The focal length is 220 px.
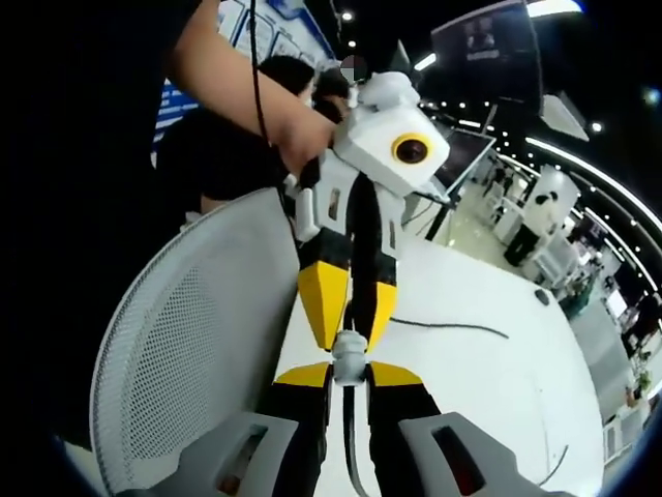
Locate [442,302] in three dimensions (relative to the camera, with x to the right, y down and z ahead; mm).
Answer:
(228, 102, 448)

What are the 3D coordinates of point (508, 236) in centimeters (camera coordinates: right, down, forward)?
(309.0, -38.0, 316.5)

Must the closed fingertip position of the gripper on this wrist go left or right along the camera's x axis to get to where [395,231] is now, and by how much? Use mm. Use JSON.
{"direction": "right", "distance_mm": 38}

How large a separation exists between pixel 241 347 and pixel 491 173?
621.4 cm

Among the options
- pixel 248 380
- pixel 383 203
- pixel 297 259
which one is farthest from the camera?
pixel 297 259

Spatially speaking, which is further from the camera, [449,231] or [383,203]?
[449,231]

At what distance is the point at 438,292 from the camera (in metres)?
0.473

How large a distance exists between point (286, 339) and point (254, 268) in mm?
109

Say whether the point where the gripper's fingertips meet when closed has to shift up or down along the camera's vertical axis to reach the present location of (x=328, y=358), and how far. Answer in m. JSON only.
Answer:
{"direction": "down", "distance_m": 0.082}

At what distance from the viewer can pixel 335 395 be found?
0.247m

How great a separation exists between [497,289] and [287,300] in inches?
24.92

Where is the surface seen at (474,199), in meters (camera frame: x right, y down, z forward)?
(3.381, -1.465, 4.675)

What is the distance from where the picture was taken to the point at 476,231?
331.5 centimetres

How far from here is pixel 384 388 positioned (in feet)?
0.255

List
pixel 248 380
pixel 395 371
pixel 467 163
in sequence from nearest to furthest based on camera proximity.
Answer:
pixel 395 371
pixel 248 380
pixel 467 163

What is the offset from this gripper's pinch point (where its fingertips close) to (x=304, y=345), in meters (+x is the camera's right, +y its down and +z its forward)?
(-0.055, 0.064, 0.167)

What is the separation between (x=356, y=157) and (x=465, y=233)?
11.525 ft

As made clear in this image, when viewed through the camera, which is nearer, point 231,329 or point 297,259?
point 231,329

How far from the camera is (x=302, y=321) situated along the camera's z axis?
1.058 feet

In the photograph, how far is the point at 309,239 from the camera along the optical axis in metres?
0.132

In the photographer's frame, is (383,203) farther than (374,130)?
Yes

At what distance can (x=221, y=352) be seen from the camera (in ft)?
0.693

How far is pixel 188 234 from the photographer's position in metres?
0.185

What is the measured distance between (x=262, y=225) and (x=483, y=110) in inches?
220.93

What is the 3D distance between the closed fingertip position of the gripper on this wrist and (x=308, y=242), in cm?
7.5

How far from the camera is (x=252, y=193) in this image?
0.921 feet

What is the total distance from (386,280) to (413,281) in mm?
358
